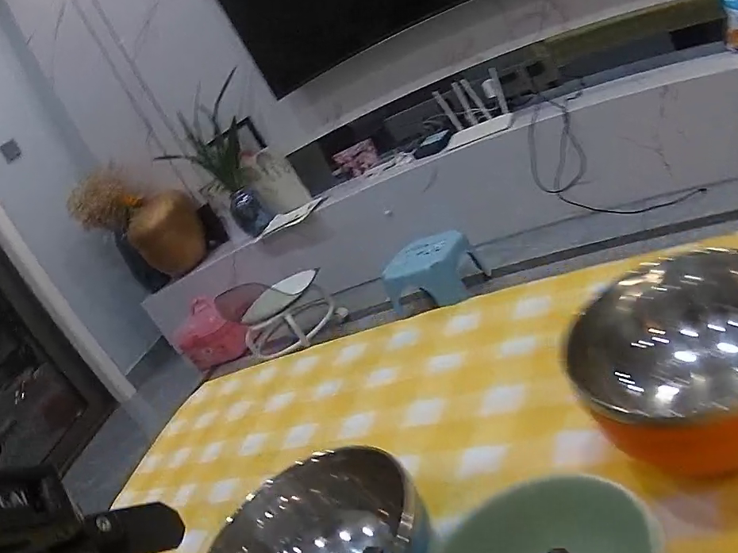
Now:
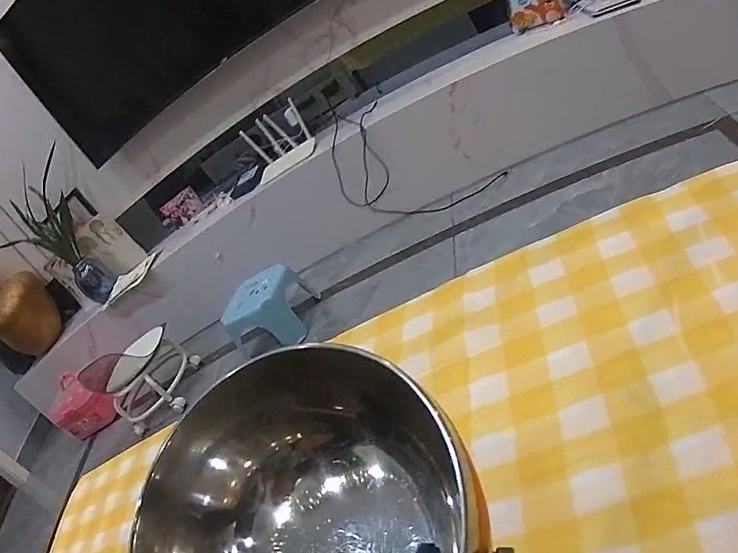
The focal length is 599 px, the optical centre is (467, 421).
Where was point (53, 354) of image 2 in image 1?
[190, 278]
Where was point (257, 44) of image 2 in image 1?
[465, 8]
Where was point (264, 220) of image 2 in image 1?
[444, 186]
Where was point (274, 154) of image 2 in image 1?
[467, 122]
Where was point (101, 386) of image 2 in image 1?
[237, 316]
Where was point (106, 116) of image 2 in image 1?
[294, 50]
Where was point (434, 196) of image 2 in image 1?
[625, 198]
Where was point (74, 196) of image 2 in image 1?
[245, 124]
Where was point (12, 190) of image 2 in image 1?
[182, 105]
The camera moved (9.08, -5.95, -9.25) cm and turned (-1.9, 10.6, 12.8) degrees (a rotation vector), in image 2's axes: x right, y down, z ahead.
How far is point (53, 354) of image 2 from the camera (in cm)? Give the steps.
Same point in image 1: (190, 278)
Lens distortion: too large to triangulate
Depth by eye ≈ 184.1 cm
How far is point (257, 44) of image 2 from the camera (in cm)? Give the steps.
Same point in image 1: (465, 8)
Lens distortion: too large to triangulate
Depth by eye ≈ 137.5 cm
